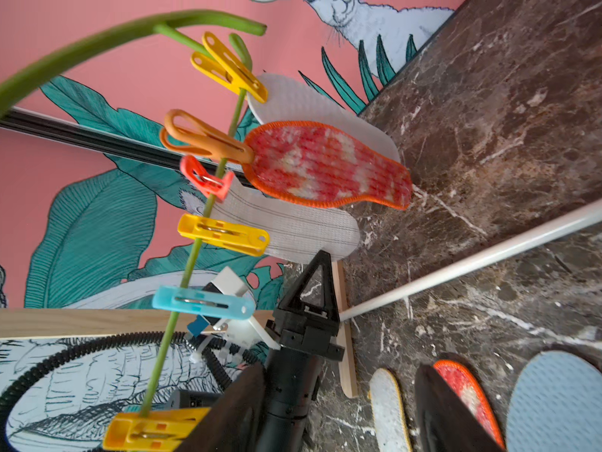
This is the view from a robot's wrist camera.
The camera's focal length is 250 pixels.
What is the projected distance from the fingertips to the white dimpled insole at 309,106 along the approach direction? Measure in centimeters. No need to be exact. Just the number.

20

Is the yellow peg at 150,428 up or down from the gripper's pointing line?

down

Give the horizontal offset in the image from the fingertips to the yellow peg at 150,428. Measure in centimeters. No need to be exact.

left 10

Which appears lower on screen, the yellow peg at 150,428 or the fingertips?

the yellow peg at 150,428

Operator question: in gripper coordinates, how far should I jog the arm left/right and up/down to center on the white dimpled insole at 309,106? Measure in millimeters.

left 27; up 81

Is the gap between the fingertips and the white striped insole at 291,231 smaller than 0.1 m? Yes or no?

no

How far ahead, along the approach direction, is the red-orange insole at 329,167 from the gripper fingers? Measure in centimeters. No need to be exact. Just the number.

18

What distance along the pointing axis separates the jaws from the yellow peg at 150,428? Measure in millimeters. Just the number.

12

